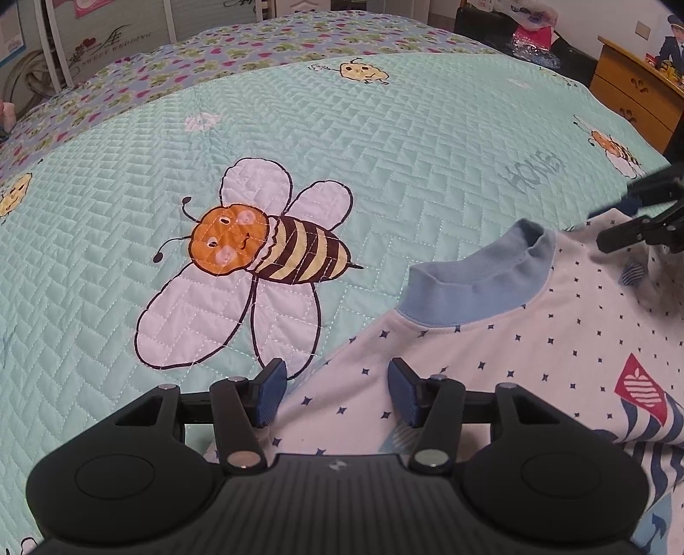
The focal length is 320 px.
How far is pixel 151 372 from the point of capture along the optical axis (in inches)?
6.06

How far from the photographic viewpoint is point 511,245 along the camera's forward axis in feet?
0.614

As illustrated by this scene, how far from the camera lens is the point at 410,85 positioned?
39.0 cm

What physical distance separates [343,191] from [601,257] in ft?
0.717

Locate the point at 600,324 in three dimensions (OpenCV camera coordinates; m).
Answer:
(0.179, 0.024, 0.160)

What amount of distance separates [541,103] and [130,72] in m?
0.974

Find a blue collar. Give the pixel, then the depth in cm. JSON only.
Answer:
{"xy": [479, 286], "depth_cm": 17.5}

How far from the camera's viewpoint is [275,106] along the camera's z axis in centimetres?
33.6

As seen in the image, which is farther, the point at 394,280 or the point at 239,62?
the point at 239,62

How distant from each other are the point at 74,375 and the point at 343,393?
174mm

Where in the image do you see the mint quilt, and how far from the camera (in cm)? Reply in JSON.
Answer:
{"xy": [405, 149], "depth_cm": 27.8}

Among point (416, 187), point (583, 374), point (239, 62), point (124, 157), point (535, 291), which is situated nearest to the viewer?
point (583, 374)

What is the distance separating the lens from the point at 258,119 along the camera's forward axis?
1.039 ft

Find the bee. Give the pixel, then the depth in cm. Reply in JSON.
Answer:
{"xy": [264, 252], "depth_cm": 20.3}

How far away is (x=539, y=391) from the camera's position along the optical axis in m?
0.137

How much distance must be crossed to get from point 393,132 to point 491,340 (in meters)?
0.238

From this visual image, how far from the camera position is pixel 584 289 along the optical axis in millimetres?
176

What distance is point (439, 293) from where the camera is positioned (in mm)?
171

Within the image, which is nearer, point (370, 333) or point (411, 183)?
point (370, 333)

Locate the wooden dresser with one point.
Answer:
(633, 94)

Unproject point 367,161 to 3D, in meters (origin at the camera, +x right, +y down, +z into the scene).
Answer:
(0.026, -0.113, 0.264)
